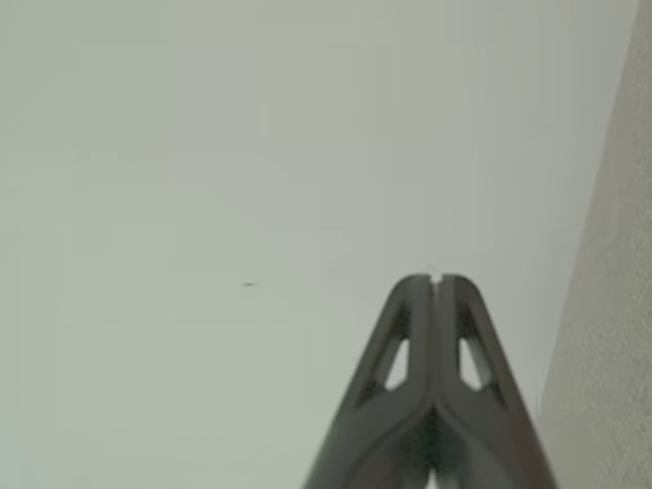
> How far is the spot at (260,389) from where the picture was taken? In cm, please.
61.1 centimeters
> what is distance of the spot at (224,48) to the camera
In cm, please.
50.9 centimeters
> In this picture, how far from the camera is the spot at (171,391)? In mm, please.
614 millimeters
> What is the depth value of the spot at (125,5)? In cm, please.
50.3 centimeters
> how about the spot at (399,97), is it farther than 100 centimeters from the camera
Nope
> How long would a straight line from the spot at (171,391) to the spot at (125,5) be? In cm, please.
30.2 centimeters
